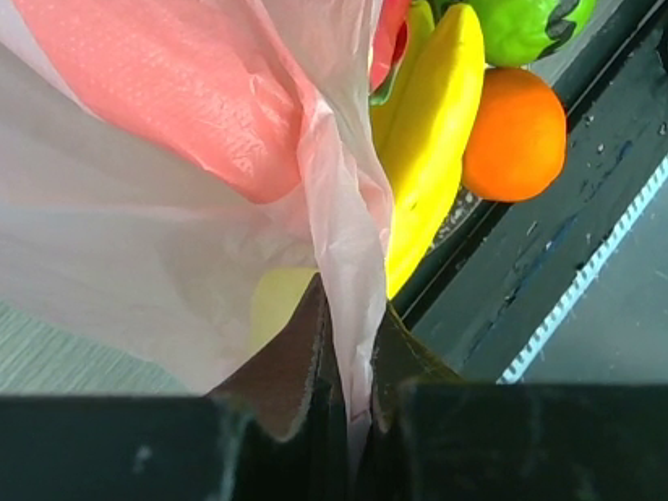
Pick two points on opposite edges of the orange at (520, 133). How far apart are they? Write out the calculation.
Real span ≈ 6.9 cm
Endpoints: (502, 201), (536, 76)
Apparent span = sqrt((536 - 502)^2 + (201 - 76)^2) = 130 px
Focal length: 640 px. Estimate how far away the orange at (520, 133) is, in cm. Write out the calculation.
Distance from the camera = focal length * real span / apparent span = 640 * 6.9 / 130 = 34.0 cm
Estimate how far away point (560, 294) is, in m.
0.504
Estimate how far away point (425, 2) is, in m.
0.313
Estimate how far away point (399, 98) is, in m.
0.299
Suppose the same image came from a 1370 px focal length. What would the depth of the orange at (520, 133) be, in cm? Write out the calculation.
Distance from the camera = focal length * real span / apparent span = 1370 * 6.9 / 130 = 72.7 cm
